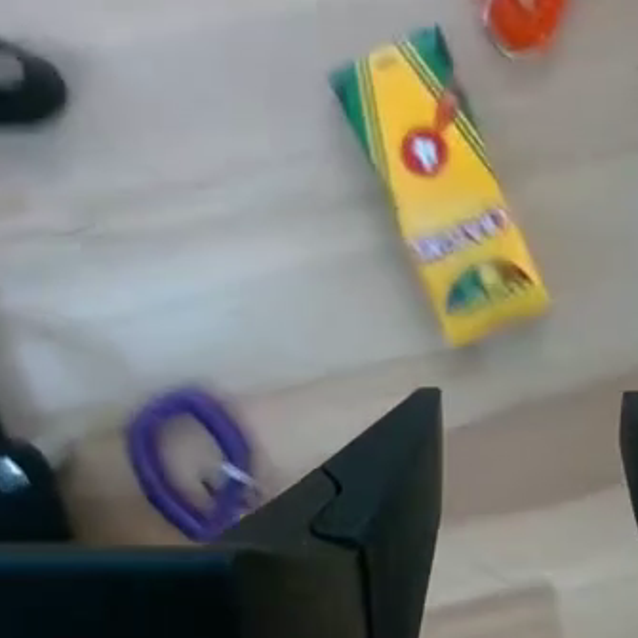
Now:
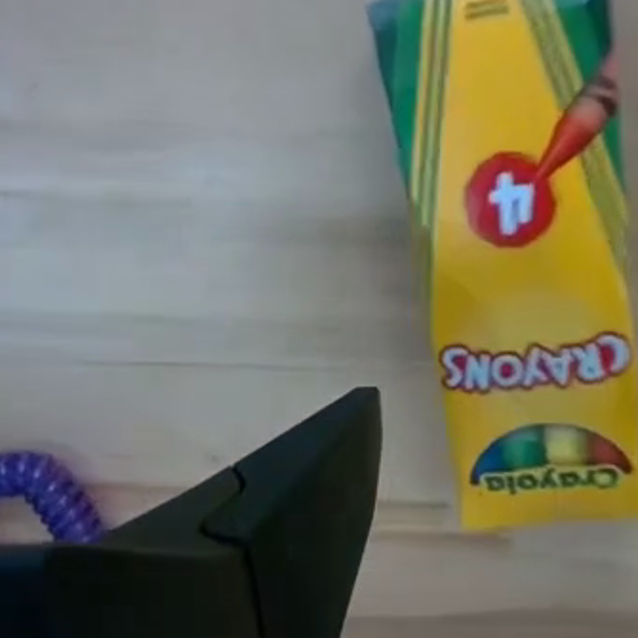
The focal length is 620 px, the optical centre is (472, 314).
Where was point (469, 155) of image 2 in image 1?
[397, 134]
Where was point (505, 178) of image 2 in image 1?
[418, 141]
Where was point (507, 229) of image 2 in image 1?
[427, 167]
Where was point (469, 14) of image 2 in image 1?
[378, 67]
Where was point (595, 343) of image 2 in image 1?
[489, 215]
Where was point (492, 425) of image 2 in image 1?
[449, 276]
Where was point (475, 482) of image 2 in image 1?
[449, 313]
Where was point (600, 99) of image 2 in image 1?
[454, 92]
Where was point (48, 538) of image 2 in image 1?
[205, 443]
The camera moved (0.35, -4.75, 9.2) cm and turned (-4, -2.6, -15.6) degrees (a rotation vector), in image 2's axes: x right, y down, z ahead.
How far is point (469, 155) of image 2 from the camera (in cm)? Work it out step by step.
In image 1: (397, 134)
Lens distortion: small
Without the rotation = (397, 134) rotated by (4, 2.6, 15.6) degrees = (482, 77)
Disparity in y = 77 - 155 = -78 px
Pixels from centre = 77 - 314 = -237 px
Depth = (focal length * move down - pixels from centre * move ahead) / disparity = (620 * (-4.75) - (-237) * 9.2) / (-78) = (-2945 - (-2180.4)) / (-78) = -764.6 / (-78) = 9.8 cm
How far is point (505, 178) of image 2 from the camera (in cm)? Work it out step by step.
In image 1: (418, 141)
Lens distortion: small
Without the rotation = (418, 141) rotated by (4, 2.6, 15.6) degrees = (500, 90)
Disparity in y = 90 - 178 = -88 px
Pixels from centre = 90 - 314 = -224 px
Depth = (focal length * move down - pixels from centre * move ahead) / disparity = (620 * (-4.75) - (-224) * 9.2) / (-88) = (-2945 - (-2060.8)) / (-88) = -884.2 / (-88) = 10.0 cm
